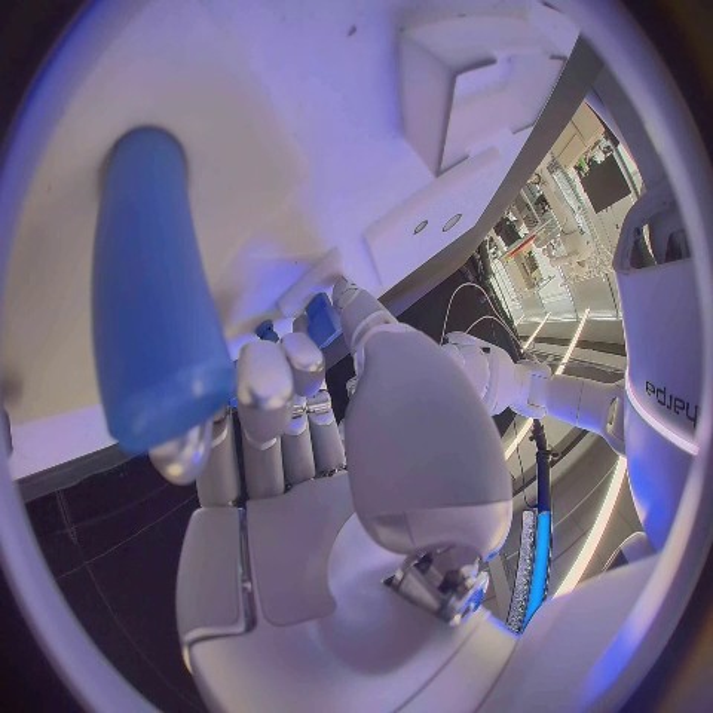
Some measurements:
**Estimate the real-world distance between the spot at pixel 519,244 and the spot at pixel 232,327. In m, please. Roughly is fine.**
roughly 3.15 m

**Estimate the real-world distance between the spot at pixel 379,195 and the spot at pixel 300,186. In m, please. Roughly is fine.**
roughly 0.05 m

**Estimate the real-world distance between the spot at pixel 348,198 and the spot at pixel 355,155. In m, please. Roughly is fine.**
roughly 0.02 m

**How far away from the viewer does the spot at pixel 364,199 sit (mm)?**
roughly 90 mm

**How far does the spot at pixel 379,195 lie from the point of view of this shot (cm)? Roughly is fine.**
roughly 9 cm

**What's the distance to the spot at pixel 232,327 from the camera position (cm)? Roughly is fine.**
roughly 11 cm

